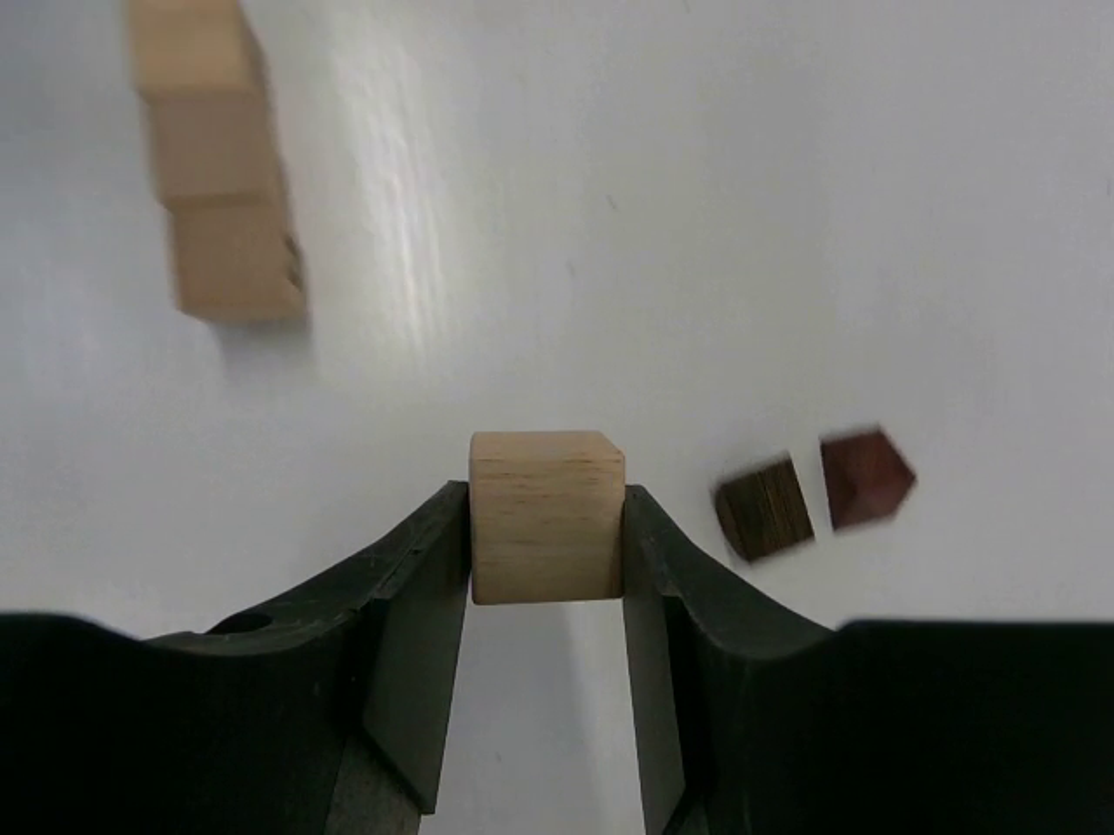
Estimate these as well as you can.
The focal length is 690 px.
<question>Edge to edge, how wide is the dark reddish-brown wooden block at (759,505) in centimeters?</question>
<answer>3.2</answer>
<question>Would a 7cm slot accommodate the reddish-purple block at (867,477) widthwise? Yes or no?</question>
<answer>yes</answer>
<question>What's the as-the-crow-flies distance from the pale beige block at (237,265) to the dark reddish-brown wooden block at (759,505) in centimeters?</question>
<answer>19.5</answer>
